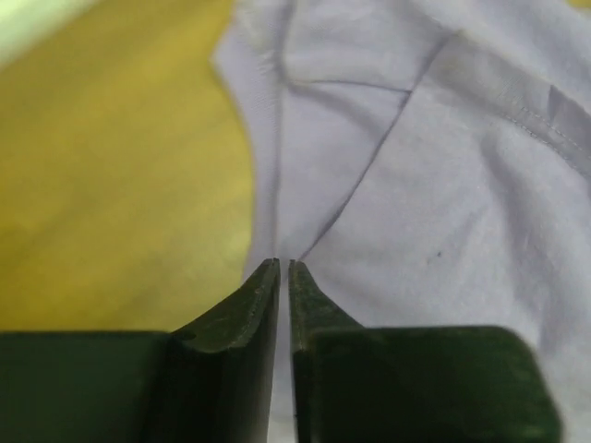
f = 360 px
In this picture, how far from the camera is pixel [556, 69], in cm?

It's roughly 15.0 centimeters from the lens.

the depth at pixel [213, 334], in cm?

About 7.4 centimeters.

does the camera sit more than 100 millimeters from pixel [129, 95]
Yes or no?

Yes.

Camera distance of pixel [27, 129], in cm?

It's 17.7 centimeters away.

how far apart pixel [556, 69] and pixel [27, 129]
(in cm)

roughly 24.4 centimeters

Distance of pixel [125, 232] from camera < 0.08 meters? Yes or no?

No.

